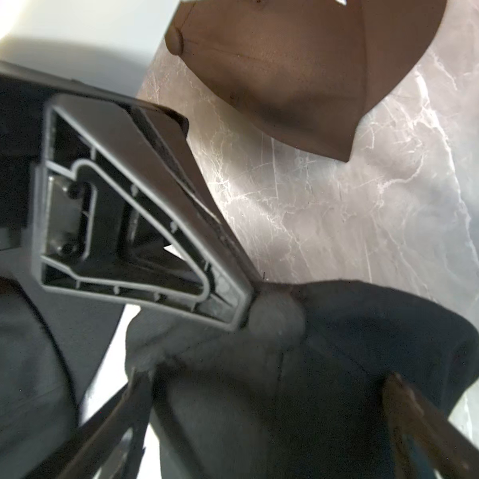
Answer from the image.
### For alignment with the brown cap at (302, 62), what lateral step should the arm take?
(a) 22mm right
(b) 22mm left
a

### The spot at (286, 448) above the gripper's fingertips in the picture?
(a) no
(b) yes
a

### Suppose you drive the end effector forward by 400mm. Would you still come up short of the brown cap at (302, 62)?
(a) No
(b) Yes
a

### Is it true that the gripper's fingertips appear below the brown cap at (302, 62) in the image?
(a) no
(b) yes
b

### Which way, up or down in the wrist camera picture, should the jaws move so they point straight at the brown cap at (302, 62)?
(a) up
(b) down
a

